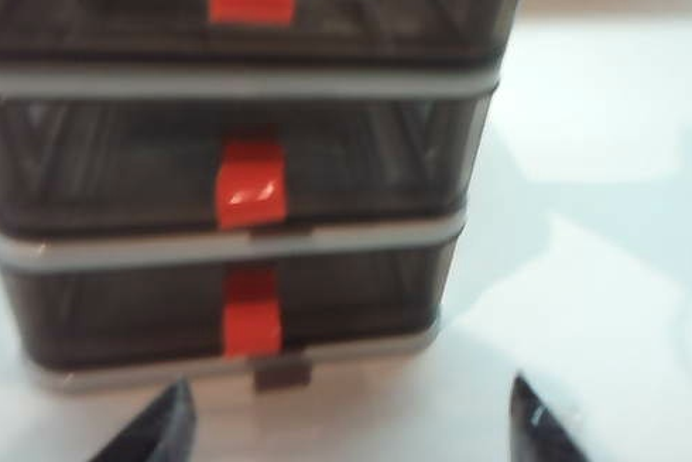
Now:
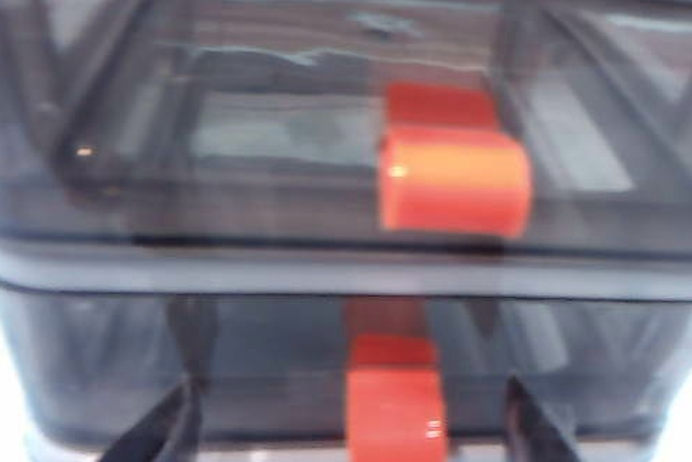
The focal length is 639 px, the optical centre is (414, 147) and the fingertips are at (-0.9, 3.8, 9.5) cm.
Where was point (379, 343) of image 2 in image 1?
[240, 147]
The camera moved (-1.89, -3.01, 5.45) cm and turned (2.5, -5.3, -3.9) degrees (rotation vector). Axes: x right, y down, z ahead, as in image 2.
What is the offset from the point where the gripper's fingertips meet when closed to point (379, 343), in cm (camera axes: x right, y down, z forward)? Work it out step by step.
Same point in image 1: (240, 147)
Lens distortion: small
Corrected for the turn = (240, 147) rotated by (-2.5, 5.3, 3.9) degrees = (301, 165)
Shift in y = 165 - 343 = -178 px
Pixels from centre = 165 - 147 = 18 px
Depth = (focal length * move down - pixels from centre * move ahead) / shift = (639 * (-3.01) - 18 * 5.45) / (-178) = (-1923.39 - 98.1) / (-178) = -2021.49 / (-178) = 11.4 cm
Right of the camera = (x - centre x) * depth / focal length = (379 - 414) * 11.4 / 639 = -0.6 cm
Down from the camera = (y - centre y) * depth / focal length = (343 - 147) * 11.4 / 639 = 3.5 cm
Offset = (right, down, depth) - fingertips = (-0.6, 3.5, 11.4) - (-0.9, 3.8, 9.5) = (0.3, -0.3, 1.9) cm
Is that point where the fingertips would close? no
